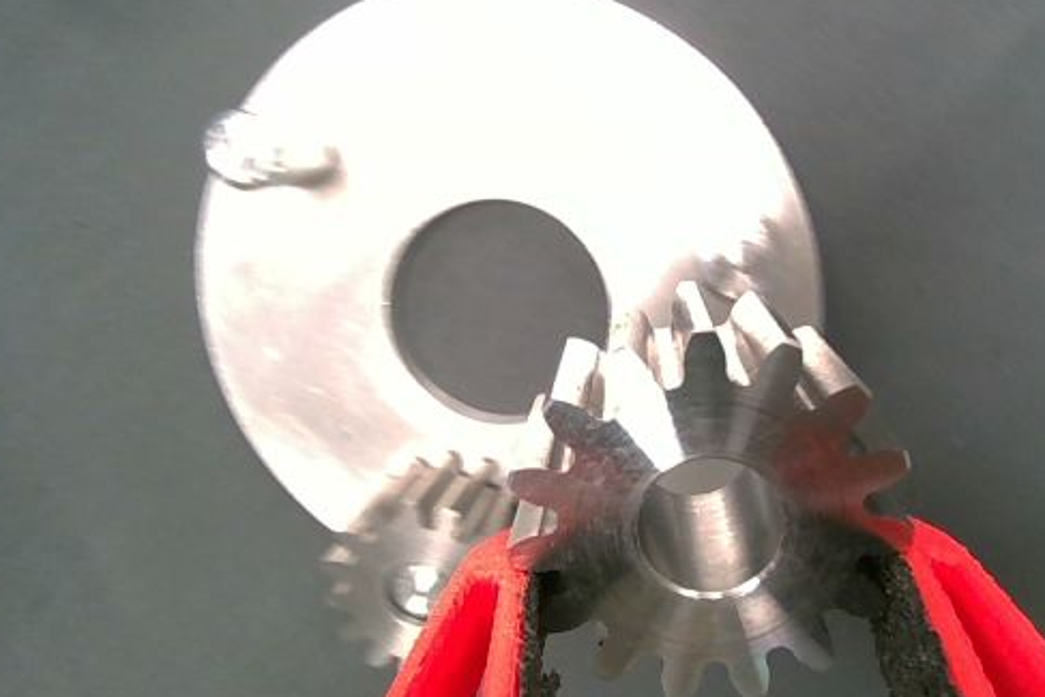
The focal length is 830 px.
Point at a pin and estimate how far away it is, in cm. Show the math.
Location: (260, 151)
Edges: (272, 119), (272, 187)
Size in pixels = 187 - 119 = 68 px
Physical size ≈ 1.2 cm
Depth = focal length × physical size / size in pixels = 830 × 1.2 / 68 = 14.6 cm
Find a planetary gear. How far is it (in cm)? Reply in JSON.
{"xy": [709, 511], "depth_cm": 9.3}
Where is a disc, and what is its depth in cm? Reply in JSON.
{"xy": [475, 97], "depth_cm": 16.5}
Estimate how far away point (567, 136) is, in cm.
16.5
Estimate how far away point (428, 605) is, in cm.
16.6
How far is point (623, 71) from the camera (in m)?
0.161
